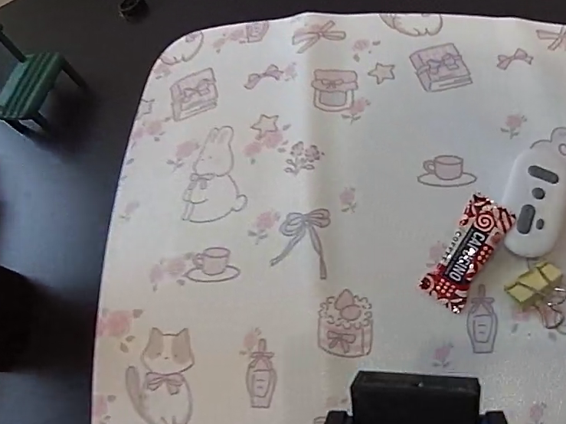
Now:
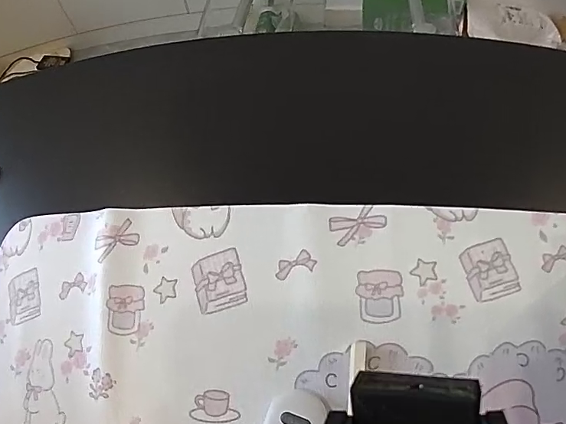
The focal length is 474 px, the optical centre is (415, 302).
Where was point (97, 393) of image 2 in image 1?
[298, 166]
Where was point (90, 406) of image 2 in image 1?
[286, 181]
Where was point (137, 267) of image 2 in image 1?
[346, 56]
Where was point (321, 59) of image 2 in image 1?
out of view
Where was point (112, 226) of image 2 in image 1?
[313, 25]
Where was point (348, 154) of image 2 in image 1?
out of view
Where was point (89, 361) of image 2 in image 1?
[286, 138]
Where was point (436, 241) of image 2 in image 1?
out of view
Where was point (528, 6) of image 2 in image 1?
out of view
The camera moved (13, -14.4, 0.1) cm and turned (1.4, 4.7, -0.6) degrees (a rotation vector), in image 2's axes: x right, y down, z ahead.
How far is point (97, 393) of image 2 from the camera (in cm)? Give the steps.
Match in image 1: (298, 166)
Lens distortion: too large to triangulate
Depth ≈ 27.8 cm
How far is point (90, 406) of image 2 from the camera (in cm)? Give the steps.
Match in image 1: (286, 181)
Lens distortion: too large to triangulate
Depth ≈ 27.6 cm
